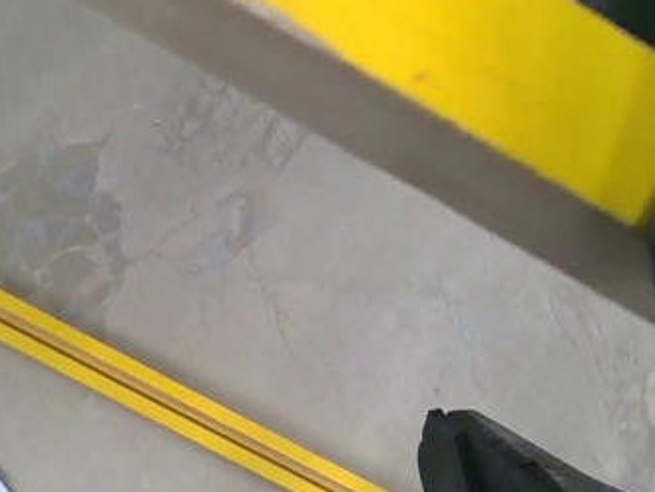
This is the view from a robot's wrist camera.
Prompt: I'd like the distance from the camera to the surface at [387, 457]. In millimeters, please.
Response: 424 millimeters

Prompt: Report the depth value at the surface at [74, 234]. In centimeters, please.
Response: 39.6 centimeters

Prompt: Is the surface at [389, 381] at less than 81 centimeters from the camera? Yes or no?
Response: Yes

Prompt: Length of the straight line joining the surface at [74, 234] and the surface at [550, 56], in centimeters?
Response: 33.8 centimeters

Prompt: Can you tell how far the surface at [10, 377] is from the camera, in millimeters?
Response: 376 millimeters

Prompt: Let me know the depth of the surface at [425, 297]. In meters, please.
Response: 0.446 meters

